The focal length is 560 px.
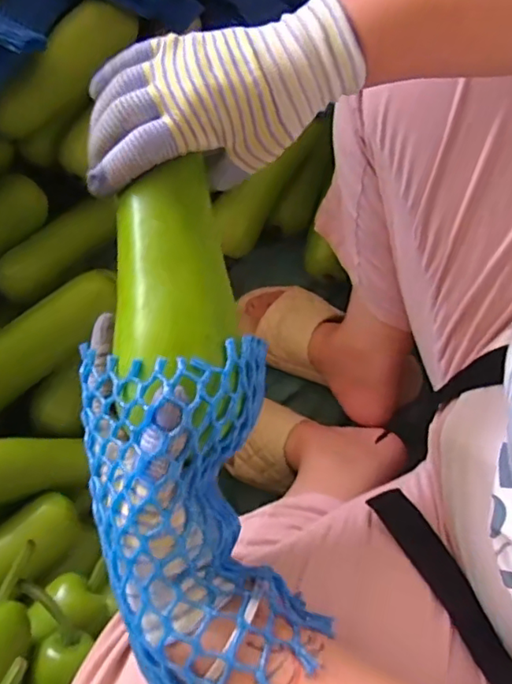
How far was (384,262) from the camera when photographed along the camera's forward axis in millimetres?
535

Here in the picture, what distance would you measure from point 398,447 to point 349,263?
19.1 centimetres

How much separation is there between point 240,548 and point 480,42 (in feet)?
1.187

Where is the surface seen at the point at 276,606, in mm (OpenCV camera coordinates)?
(9, 144, 307)

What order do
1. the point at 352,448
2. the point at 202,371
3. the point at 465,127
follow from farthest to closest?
the point at 352,448 → the point at 465,127 → the point at 202,371

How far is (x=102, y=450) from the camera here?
0.300 m

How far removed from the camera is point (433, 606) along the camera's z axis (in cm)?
37.5

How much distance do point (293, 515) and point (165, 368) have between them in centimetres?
24.7

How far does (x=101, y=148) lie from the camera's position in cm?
32.8

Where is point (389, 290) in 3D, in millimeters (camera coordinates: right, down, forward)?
(125, -49, 548)

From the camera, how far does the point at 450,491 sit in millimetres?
395

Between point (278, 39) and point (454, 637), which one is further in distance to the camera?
point (454, 637)

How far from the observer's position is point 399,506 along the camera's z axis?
0.420m

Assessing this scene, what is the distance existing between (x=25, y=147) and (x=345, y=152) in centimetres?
38.7

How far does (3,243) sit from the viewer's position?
24.48 inches

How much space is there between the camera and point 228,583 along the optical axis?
1.002 feet

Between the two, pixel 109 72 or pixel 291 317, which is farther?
pixel 291 317

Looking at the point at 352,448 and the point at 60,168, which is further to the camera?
the point at 60,168

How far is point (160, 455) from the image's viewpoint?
268 millimetres

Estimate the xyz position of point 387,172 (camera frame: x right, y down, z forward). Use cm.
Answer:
(10.6, -13.9, 46.9)

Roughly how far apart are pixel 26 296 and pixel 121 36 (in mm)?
305

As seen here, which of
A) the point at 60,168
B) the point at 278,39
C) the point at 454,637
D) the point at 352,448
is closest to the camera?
the point at 278,39

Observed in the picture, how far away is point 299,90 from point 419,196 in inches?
6.20
